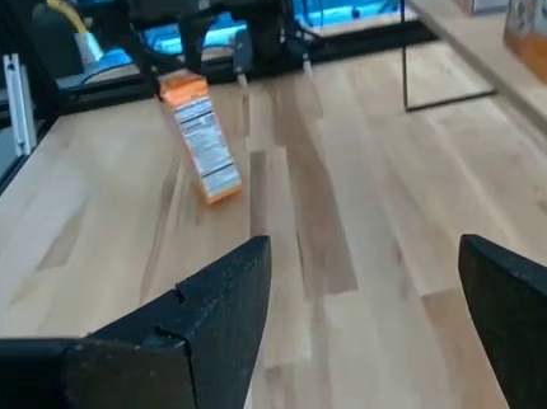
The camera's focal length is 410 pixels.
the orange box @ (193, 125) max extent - 5.0 inches
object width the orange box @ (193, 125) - 1.6 inches
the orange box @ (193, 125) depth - 15.0 inches
